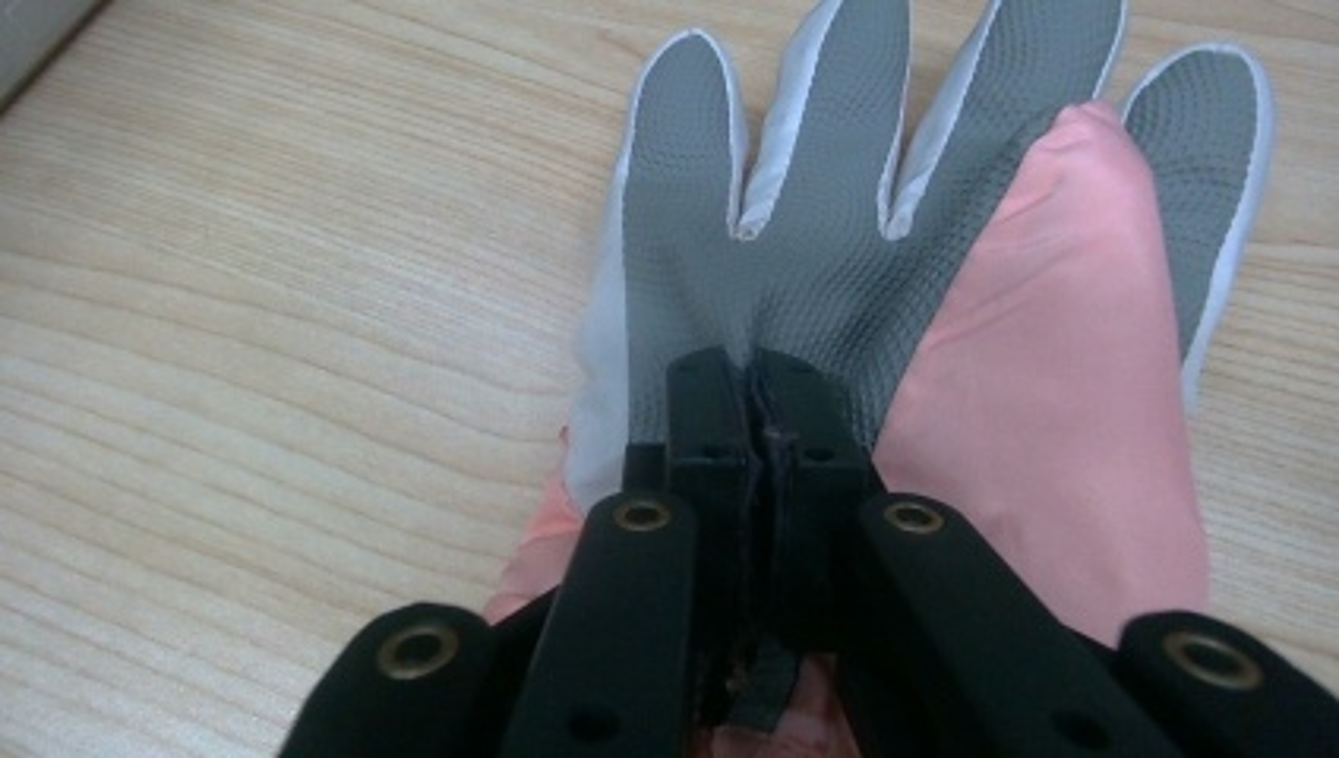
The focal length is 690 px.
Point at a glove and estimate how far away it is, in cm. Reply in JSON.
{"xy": [996, 279], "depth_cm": 11.3}
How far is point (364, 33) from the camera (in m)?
0.182
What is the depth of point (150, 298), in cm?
15.0
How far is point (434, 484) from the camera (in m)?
0.131
